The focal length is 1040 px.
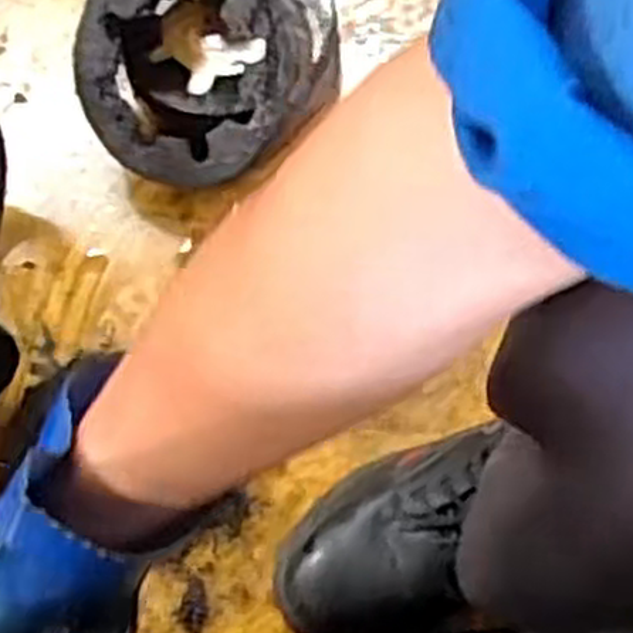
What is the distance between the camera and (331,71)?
33.22 inches

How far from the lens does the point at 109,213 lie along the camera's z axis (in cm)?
84.1

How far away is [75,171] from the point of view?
2.799ft

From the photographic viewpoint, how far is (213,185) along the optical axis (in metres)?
0.782

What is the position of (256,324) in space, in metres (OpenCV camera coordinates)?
(-0.019, 0.003, 0.317)

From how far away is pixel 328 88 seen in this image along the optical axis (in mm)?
849

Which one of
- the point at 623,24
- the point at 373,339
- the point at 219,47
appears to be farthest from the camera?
the point at 219,47

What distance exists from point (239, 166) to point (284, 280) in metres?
0.477

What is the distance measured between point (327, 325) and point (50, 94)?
24.81 inches

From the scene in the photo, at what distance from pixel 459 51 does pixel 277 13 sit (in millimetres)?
533

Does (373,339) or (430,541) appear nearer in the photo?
(373,339)

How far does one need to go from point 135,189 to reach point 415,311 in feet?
1.796

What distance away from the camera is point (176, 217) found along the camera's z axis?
2.691ft

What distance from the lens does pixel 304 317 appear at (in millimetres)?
306

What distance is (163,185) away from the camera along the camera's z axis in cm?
80.1

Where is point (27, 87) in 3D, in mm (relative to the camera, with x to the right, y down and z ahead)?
(-238, -186, 867)

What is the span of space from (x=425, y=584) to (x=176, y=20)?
507mm

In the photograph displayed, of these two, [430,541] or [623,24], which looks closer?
[623,24]

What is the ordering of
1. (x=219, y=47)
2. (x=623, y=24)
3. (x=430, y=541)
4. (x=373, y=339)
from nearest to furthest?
(x=623, y=24) → (x=373, y=339) → (x=430, y=541) → (x=219, y=47)

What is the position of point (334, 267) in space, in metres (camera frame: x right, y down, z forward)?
(0.004, -0.013, 0.288)

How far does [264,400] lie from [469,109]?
0.144 m

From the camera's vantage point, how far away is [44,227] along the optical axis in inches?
32.88

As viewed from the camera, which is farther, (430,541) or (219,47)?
(219,47)
